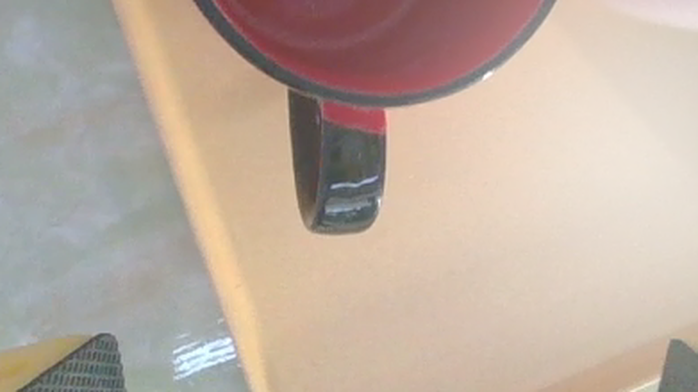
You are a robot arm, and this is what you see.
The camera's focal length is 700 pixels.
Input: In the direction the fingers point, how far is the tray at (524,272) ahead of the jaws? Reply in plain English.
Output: Roughly 12.4 cm.
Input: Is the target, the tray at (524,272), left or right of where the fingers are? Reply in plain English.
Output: From what I can see, right.
